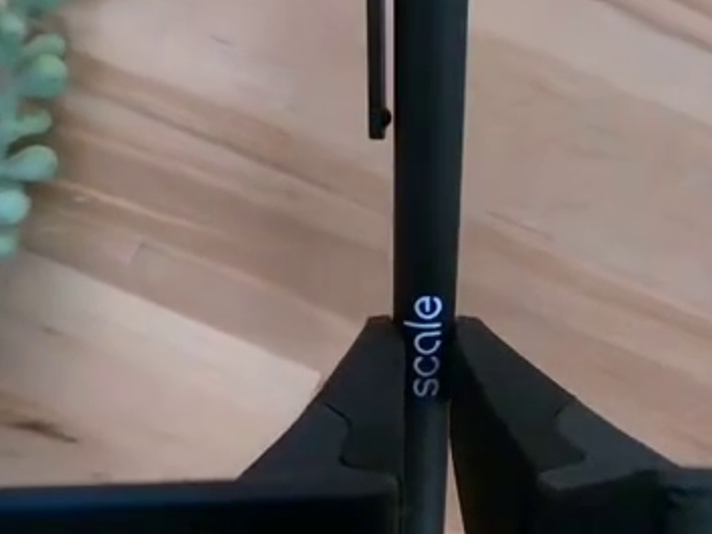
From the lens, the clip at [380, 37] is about 87 mm away.
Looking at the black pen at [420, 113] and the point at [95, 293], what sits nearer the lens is the black pen at [420, 113].
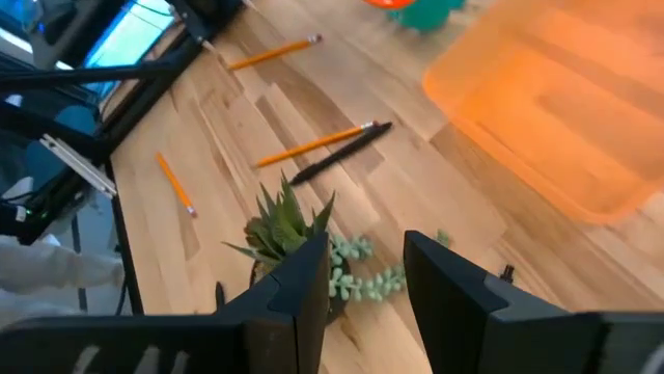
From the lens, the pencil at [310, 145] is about 423 mm away.
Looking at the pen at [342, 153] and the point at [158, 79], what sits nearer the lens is the pen at [342, 153].
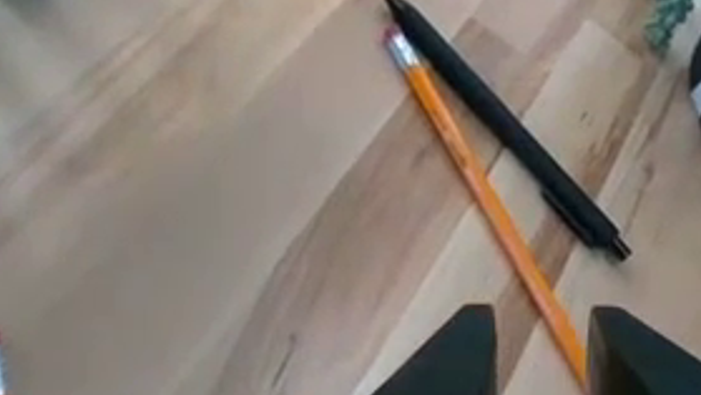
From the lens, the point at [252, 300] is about 269 mm away.
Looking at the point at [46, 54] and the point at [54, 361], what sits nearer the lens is the point at [54, 361].
